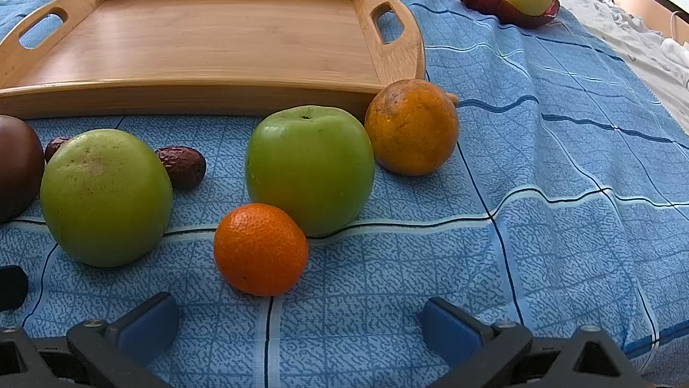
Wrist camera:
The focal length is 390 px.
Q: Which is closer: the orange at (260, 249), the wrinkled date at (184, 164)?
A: The orange.
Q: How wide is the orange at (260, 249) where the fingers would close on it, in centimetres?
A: 3.5 cm.
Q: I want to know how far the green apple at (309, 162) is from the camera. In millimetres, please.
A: 151 mm.
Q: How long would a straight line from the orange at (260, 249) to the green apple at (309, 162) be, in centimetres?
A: 3.9 cm.
